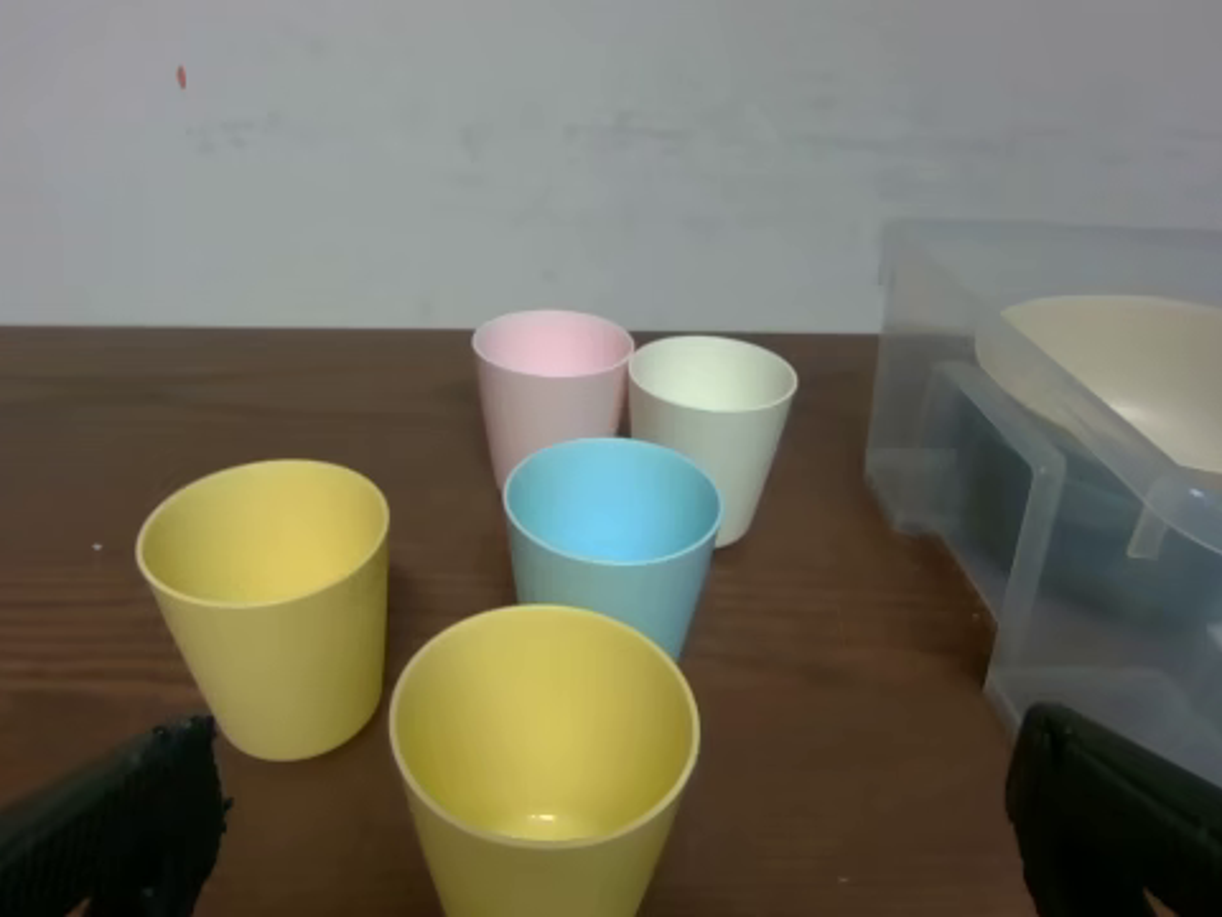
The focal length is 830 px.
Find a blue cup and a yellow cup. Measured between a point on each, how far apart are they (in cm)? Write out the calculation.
Blue cup: at (612, 505), depth ≈ 32.2 cm
Yellow cup: at (263, 548), depth ≈ 29.3 cm
Offset across the image ≈ 12.5 cm
Depth offset = 32.2 - 29.3 = 2.9 cm
Straight-line distance = √(offset across the image² + depth offset²) = √(12.5² + 2.9²) = 12.8 cm
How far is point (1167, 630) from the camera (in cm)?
25.5
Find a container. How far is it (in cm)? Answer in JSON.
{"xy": [1200, 615], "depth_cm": 24.0}
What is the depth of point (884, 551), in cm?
40.6
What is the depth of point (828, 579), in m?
0.385
